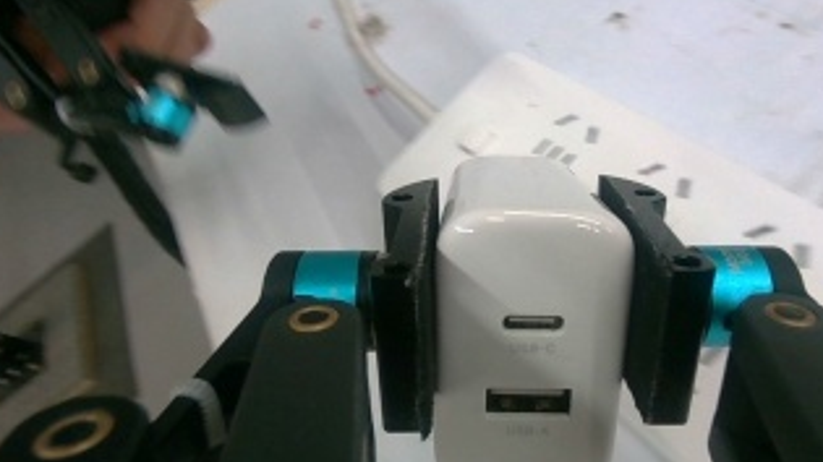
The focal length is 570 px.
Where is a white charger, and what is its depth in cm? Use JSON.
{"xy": [536, 249], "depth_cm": 8.9}
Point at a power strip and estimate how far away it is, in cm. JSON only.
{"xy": [523, 113], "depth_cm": 23.1}
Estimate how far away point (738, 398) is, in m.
0.08
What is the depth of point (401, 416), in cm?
8.8
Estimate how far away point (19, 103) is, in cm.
17.8
